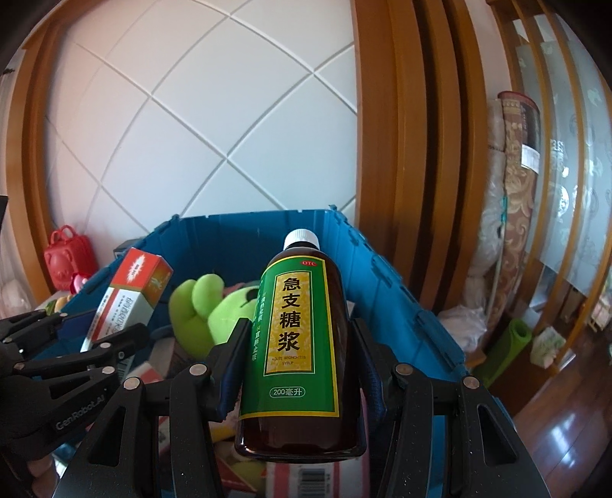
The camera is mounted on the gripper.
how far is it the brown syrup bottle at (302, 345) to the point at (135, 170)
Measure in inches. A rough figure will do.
My estimate is 36 inches.
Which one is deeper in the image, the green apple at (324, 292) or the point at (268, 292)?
This photo doesn't show any green apple.
